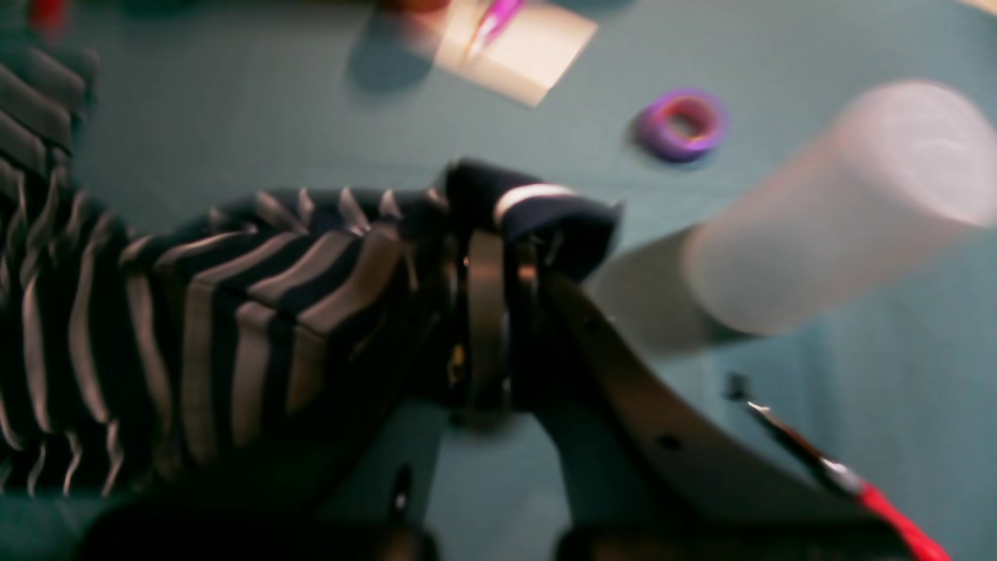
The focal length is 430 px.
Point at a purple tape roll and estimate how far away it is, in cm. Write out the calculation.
Position in the image: (683, 121)
Opposite edges: (664, 96), (703, 155)
Size in pixels = √((703 - 664)² + (155 - 96)²) = 71 px
Actual size ≈ 5.1 cm
Depth = focal length × actual size / size in pixels = 430 × 5.1 / 71 = 30.9 cm
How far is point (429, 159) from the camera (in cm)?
29.7
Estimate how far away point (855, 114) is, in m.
0.163
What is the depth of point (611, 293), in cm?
26.7
